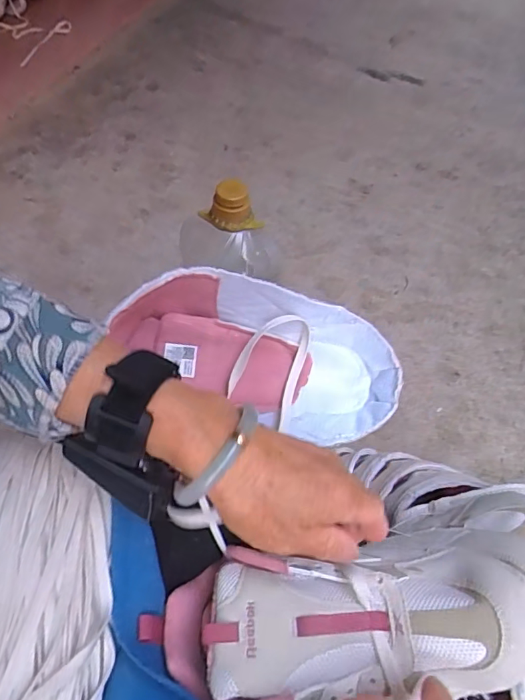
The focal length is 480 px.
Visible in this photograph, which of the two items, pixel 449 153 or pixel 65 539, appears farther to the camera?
pixel 449 153

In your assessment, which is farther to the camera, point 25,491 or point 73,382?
point 25,491

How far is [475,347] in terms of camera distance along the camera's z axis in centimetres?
92.9

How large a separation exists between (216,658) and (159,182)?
1048mm

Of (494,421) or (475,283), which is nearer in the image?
(494,421)

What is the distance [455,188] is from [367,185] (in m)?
0.221

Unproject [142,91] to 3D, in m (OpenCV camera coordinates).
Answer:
(-0.338, -0.729, 1.359)

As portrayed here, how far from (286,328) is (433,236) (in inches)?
32.06

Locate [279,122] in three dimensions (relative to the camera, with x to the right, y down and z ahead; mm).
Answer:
(47, -632, 1337)

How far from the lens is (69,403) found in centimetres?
25.9

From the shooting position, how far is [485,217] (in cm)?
112.7

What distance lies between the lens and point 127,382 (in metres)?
0.242

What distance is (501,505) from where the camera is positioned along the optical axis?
1.268 feet

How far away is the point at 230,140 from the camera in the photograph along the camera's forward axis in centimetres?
122.2

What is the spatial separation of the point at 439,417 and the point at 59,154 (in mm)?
1086

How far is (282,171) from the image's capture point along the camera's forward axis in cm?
121.1

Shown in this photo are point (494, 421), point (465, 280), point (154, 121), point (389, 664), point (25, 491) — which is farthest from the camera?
point (154, 121)

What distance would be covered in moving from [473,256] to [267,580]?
0.943 m

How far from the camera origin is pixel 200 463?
24.7 cm

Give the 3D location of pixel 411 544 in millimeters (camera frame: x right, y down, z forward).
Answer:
(111, 146, 360)

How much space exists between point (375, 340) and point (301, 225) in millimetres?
776

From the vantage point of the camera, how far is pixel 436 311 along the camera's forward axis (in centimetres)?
96.9

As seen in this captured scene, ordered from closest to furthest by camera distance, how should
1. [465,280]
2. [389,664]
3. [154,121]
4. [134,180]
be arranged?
[389,664] < [465,280] < [134,180] < [154,121]
